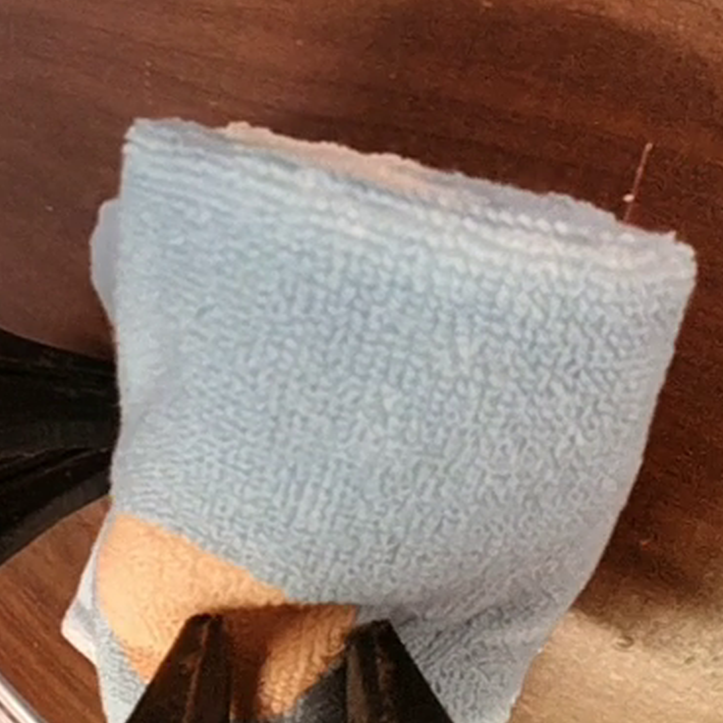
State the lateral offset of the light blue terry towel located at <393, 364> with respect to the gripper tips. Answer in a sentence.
The horizontal offset in the image from the tool tip to the light blue terry towel located at <393, 364> is 0.4 inches to the right.
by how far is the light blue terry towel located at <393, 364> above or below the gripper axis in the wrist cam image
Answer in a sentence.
Aligning the fingers with the light blue terry towel located at <393, 364>, as seen in the wrist camera, takes a vertical move of 2.0 inches up.
